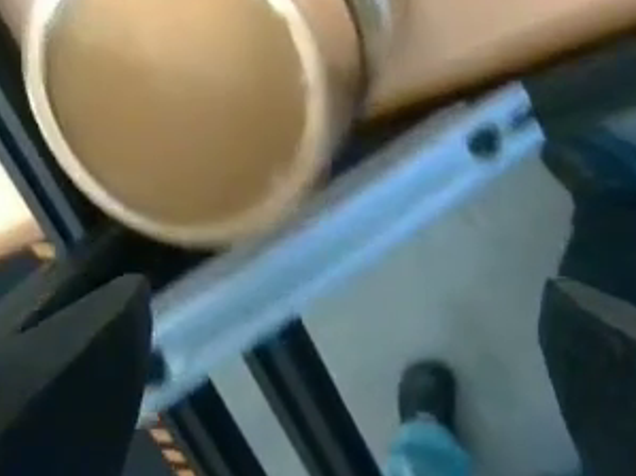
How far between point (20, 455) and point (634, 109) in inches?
7.71

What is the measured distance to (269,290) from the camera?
18.6 cm

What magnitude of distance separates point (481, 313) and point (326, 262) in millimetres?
1044

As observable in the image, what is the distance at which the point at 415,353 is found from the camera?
127.6cm

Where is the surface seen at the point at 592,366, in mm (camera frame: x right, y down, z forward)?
(36, 17, 95)

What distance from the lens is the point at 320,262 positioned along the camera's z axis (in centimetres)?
19.1

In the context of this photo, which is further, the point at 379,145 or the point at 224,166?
the point at 379,145

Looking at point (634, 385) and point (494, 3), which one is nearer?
point (634, 385)

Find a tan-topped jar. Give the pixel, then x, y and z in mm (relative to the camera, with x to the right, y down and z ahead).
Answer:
[186,69], at (-23, -29, 116)

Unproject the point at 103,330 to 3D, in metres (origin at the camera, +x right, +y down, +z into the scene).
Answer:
(-0.027, 0.011, 0.084)

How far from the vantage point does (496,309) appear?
1181 millimetres

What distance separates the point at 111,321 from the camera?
86 mm

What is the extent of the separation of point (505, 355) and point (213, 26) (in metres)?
1.19

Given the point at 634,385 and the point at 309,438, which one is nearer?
the point at 634,385

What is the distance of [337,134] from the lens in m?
0.12

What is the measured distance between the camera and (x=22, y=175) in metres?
0.26

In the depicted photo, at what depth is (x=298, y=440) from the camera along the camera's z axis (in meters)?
0.29

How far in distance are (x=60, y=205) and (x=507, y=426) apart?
118.6 centimetres
